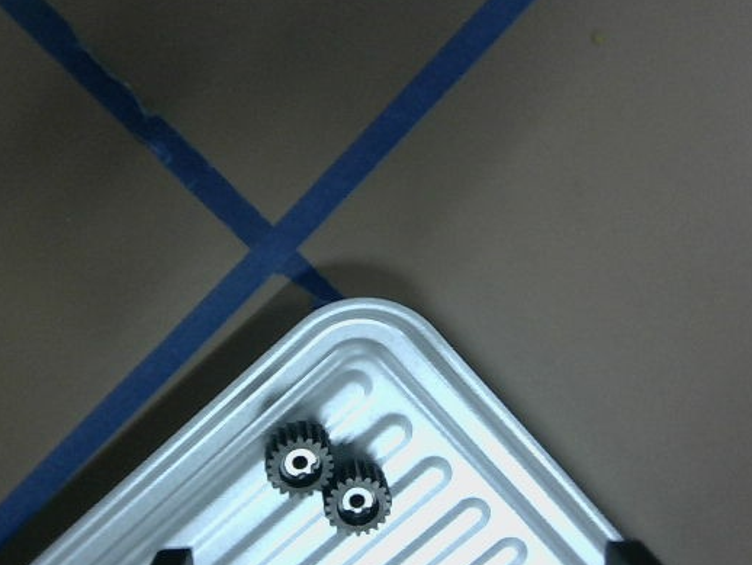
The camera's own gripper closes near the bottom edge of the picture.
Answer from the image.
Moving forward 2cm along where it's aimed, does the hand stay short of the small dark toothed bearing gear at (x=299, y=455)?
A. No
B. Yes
B.
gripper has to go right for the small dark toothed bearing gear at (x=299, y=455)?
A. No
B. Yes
A.
